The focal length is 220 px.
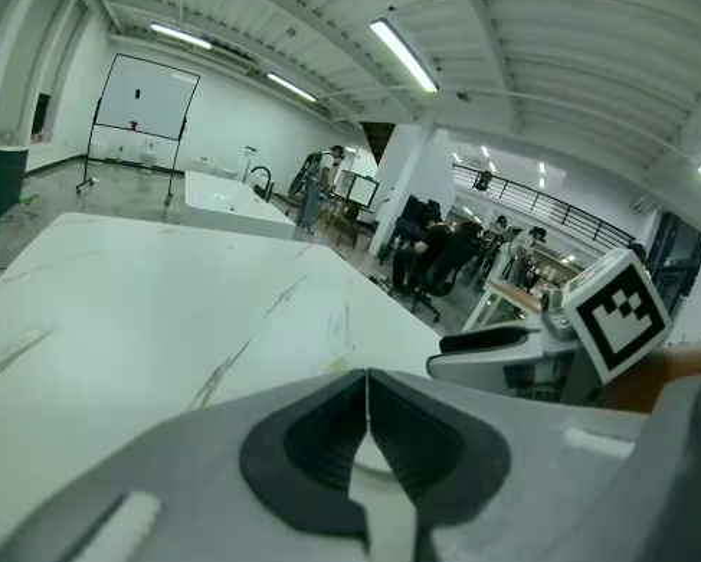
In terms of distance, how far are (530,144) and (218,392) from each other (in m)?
3.751

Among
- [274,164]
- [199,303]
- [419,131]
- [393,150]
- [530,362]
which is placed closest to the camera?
[530,362]

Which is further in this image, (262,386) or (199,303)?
(199,303)

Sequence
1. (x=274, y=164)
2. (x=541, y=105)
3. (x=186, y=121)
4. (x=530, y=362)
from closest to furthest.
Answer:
(x=530, y=362) < (x=541, y=105) < (x=186, y=121) < (x=274, y=164)

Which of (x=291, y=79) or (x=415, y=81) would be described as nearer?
(x=415, y=81)

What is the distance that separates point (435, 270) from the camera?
2.099 metres

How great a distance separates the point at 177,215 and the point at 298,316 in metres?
2.955

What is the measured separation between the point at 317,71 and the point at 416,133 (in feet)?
7.654

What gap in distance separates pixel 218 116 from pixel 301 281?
558.3cm

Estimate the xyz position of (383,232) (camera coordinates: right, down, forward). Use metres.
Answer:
(0.600, -0.877, 3.840)

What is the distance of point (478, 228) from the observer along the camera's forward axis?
1.929 meters

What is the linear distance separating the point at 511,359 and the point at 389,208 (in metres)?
3.894

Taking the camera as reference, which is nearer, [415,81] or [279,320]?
[279,320]

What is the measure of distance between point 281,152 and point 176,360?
19.017ft

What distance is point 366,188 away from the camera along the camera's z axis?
10.784ft

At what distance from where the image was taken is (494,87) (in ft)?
5.574

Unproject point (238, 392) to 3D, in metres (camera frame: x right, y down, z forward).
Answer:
(-0.113, 0.114, 0.198)

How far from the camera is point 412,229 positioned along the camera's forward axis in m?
3.158

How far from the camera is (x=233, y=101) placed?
11.873 ft

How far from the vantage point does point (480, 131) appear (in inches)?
99.02

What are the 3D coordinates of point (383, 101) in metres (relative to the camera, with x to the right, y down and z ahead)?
(0.615, -3.568, 3.465)

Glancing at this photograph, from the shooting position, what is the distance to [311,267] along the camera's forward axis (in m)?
0.538

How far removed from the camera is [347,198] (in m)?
3.387
